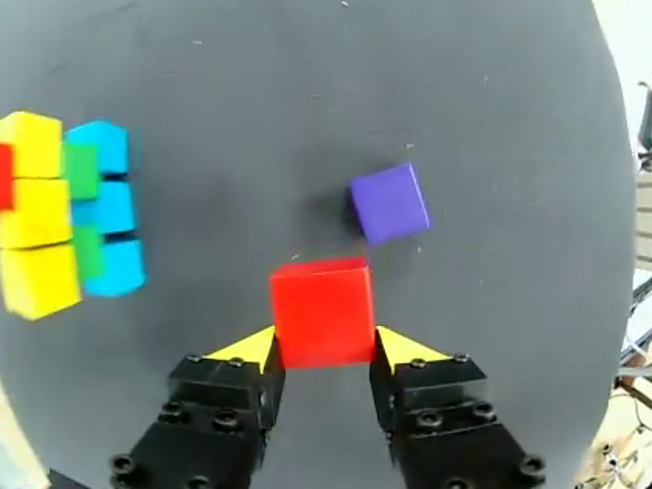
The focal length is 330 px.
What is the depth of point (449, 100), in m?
0.17
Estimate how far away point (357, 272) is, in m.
0.09
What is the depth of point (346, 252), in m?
0.17
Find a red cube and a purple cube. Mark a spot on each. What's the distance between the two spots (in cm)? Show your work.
Red cube: pixel (322, 309), depth ~ 9.2 cm
Purple cube: pixel (390, 204), depth ~ 14.0 cm
Gap across the image ~ 4.3 cm
Depth gap = 14.0 - 9.2 = 4.8 cm
Straight-line distance = sqrt(gap across the image**2 + depth gap**2) = sqrt(4.3**2 + 4.8**2) = 6.4 cm
